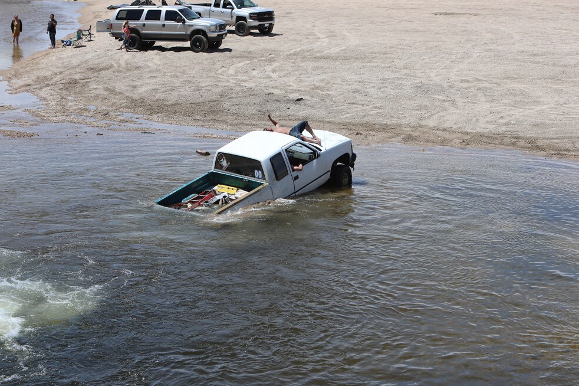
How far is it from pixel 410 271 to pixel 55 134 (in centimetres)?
1270

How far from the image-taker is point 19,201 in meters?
13.1

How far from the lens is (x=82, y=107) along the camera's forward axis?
2257 centimetres

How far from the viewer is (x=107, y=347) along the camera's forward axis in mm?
8029

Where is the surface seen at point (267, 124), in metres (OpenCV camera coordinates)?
(-0.71, -2.19, 20.48)

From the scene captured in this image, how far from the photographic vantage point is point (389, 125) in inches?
780

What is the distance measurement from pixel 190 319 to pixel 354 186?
6.65 meters

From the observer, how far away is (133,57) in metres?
29.0

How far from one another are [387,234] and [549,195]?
4.53 metres

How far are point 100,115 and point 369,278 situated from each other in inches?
555

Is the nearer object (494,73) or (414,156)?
(414,156)

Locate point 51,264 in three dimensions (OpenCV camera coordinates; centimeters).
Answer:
(-385, 115, 1029)

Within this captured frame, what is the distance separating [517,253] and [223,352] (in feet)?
19.0

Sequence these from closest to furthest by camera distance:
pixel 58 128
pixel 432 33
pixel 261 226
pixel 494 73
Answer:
pixel 261 226 < pixel 58 128 < pixel 494 73 < pixel 432 33

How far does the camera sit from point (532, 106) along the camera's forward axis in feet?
67.1

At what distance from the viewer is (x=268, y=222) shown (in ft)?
40.0

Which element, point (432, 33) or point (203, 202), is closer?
point (203, 202)

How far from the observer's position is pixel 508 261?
10.8 metres

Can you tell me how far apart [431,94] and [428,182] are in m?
7.89

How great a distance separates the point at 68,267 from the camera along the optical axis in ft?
33.5

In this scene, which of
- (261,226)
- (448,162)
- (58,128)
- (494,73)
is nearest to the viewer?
(261,226)

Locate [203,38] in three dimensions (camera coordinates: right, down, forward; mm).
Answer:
(-3918, -7017, 29083)

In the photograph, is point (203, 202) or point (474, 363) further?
point (203, 202)
